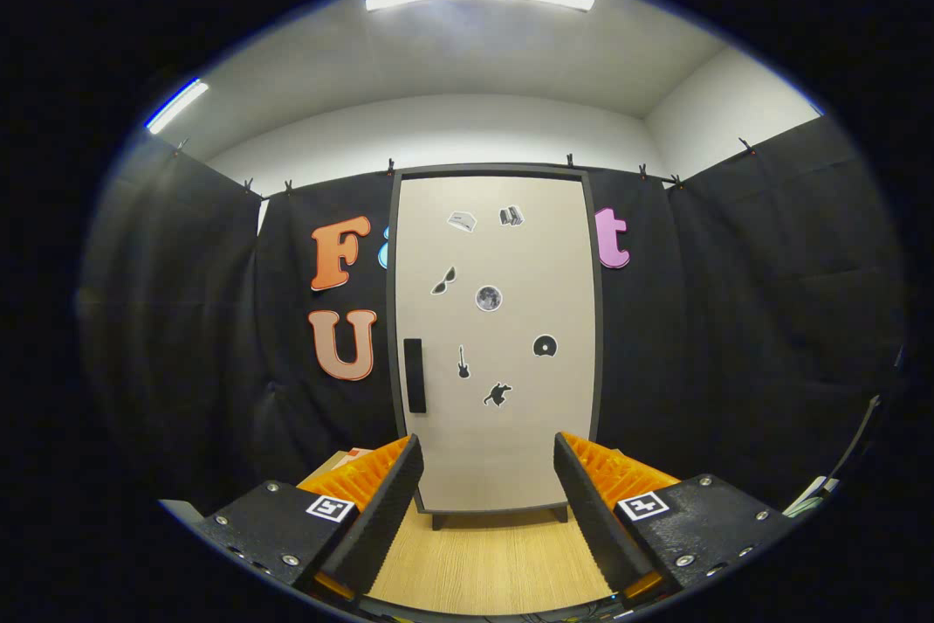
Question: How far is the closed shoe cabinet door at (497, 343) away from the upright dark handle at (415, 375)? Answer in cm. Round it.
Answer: 15 cm

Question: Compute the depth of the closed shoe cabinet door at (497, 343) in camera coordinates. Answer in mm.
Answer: 478 mm

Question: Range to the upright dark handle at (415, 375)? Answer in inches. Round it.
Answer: 18 in

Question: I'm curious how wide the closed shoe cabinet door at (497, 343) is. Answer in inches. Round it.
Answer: 15 in

